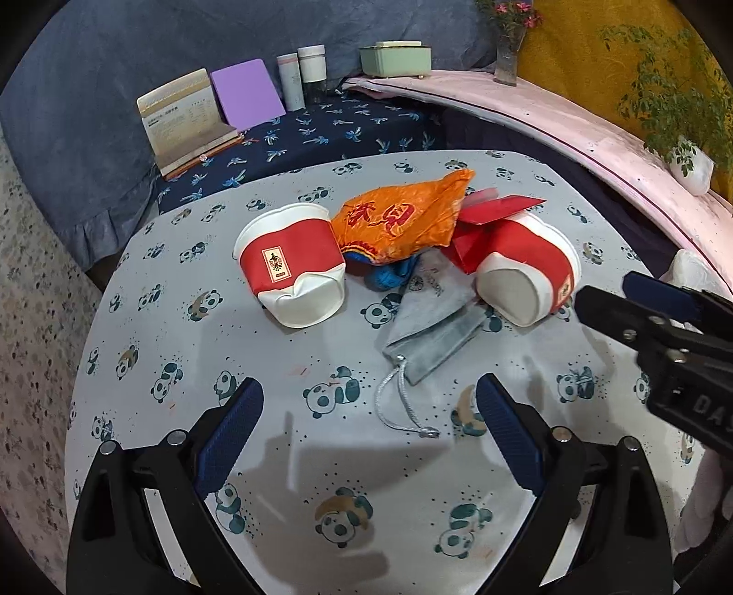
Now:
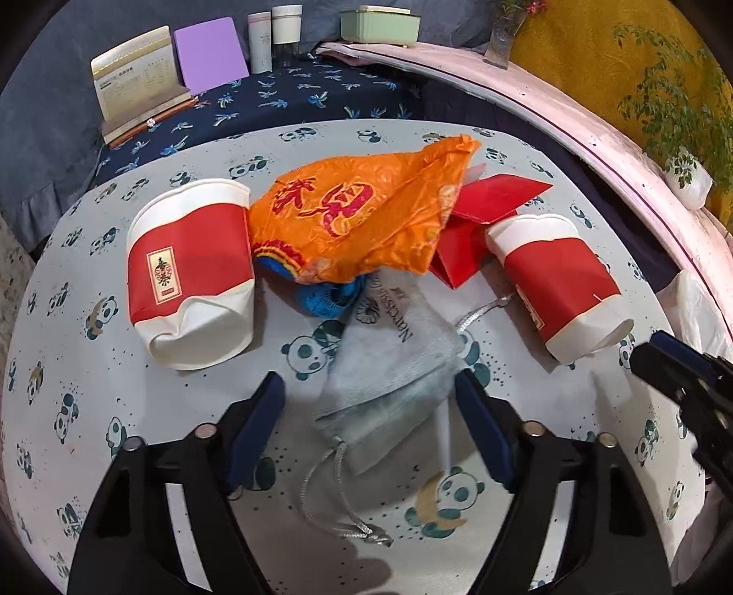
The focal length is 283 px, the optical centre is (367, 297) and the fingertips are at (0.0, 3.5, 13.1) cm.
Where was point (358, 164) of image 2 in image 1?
[401, 191]
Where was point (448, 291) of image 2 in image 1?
[464, 274]
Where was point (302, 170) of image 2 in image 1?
[362, 197]
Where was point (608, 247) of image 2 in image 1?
[601, 236]
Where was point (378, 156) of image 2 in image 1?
[414, 185]
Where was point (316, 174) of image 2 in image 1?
[374, 199]
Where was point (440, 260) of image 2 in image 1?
[457, 254]
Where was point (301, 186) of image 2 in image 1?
[366, 207]
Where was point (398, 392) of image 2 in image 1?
[438, 327]
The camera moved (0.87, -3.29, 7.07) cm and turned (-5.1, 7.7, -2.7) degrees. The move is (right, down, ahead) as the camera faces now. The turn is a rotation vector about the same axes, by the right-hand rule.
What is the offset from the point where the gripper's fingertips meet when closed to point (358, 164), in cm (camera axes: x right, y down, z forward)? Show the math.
Match in image 1: (401, 191)
Lens distortion: too large to triangulate
Estimated depth ≈ 13.8 cm
Right of the camera ≈ -0.5 cm
Down from the camera ≈ -7.0 cm
From the fingertips = (right, down, depth) - fingertips = (-0.5, -7.0, 13.8) - (0.0, 3.5, 13.1) = (-0.5, -10.5, 0.7) cm
Between the fingers? no
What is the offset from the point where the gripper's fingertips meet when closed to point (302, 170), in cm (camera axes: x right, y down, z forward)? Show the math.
Match in image 1: (362, 197)
Lens distortion: too large to triangulate
Estimated depth ≈ 15.0 cm
Right of the camera ≈ -3.8 cm
Down from the camera ≈ -7.4 cm
From the fingertips = (right, down, depth) - fingertips = (-3.8, -7.4, 15.0) - (0.0, 3.5, 13.1) = (-3.8, -10.9, 1.9) cm
Between the fingers? no
